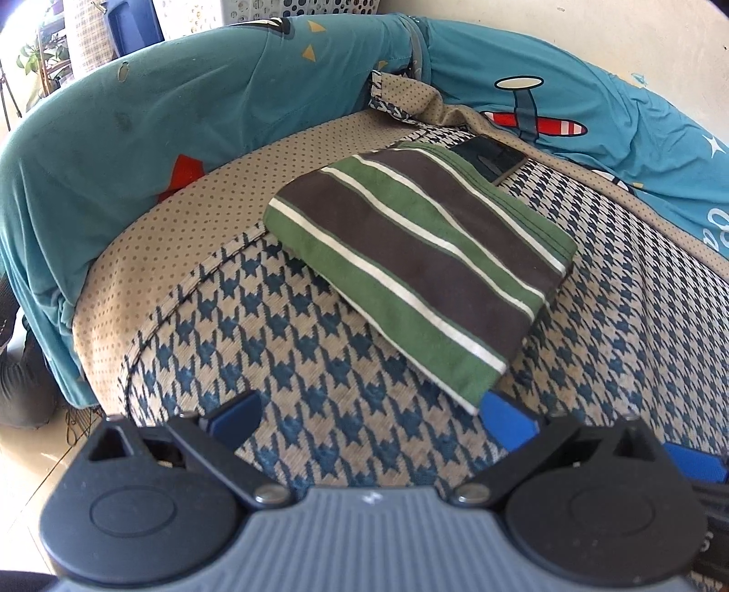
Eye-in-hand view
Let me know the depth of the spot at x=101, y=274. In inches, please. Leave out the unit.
8.1
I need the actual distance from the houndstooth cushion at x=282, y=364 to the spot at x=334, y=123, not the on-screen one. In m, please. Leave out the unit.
0.310
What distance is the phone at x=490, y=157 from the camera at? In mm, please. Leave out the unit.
365
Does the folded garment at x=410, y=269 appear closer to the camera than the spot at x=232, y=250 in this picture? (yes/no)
Yes.
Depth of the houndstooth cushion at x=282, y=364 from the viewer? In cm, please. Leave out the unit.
19.3
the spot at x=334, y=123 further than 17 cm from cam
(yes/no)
Yes.
